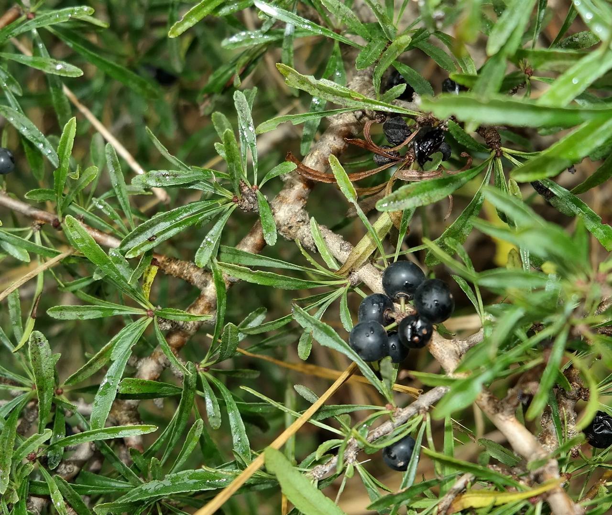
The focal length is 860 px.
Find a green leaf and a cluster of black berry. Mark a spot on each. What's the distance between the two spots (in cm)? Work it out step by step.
Green leaf: pixel (336, 92), depth ≈ 13.7 cm
Cluster of black berry: pixel (388, 318), depth ≈ 13.8 cm
Difference across the image ≈ 3.7 cm
Depth difference = 13.8 - 13.7 = 0.1 cm
Distance = √(difference across the image² + depth difference²) = √(3.7² + 0.1²) = 3.7 cm
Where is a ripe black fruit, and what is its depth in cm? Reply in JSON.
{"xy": [434, 300], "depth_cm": 13.0}
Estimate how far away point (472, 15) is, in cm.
10.8
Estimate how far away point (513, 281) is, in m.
0.116
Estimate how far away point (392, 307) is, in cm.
13.8
